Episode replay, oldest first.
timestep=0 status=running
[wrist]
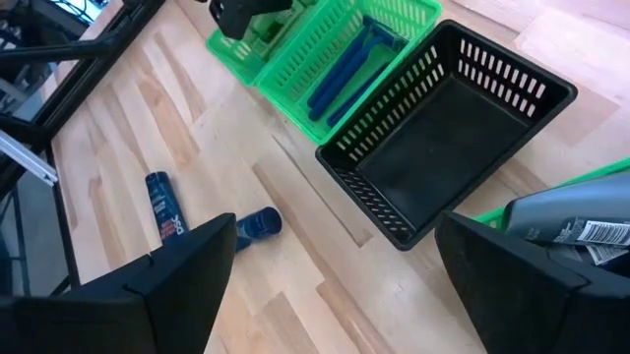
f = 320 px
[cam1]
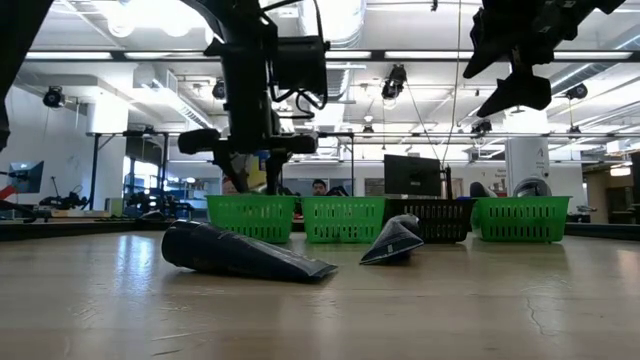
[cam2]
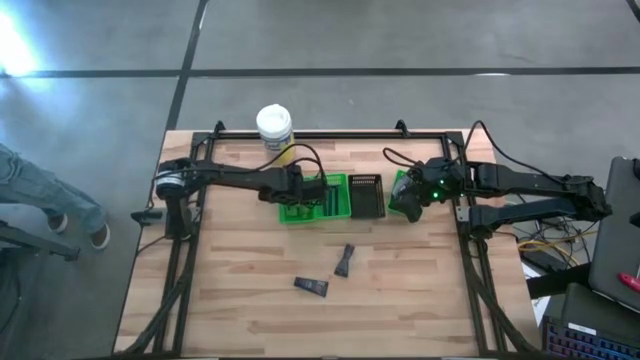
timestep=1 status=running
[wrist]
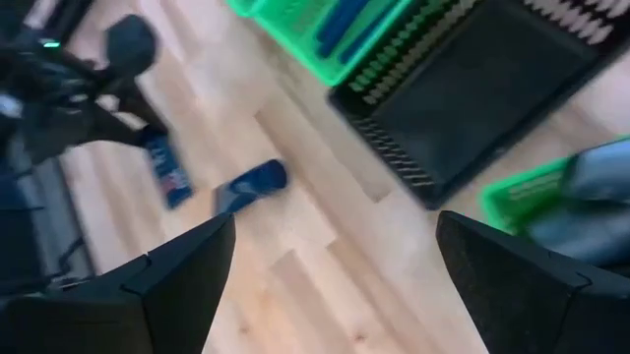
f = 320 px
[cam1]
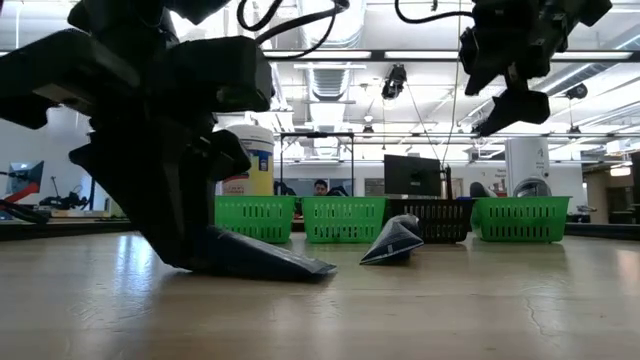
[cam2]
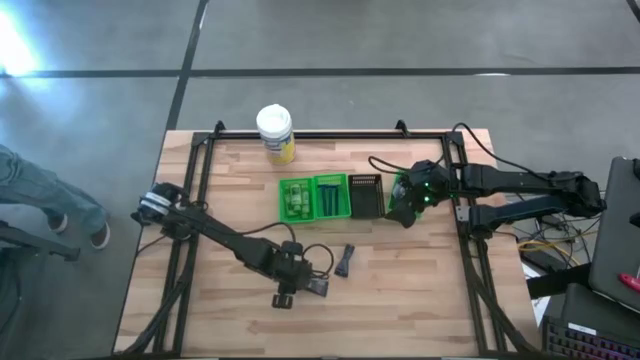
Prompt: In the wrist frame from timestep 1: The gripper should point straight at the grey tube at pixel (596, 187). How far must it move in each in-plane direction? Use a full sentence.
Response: In the wrist camera view, aligning the jaws with the grey tube at pixel (596, 187) takes a move of 11.2 centimeters right and 0.3 centimeters up.

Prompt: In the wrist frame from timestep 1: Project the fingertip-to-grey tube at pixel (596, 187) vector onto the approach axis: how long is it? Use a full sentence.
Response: Measured along the approach axis, the fingertips are short of the grey tube at pixel (596, 187) by 3.1 centimeters.

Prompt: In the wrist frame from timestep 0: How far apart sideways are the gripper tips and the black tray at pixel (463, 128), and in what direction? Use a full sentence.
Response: Measured left/right from the fingertips, the black tray at pixel (463, 128) sits 12.0 centimeters right.

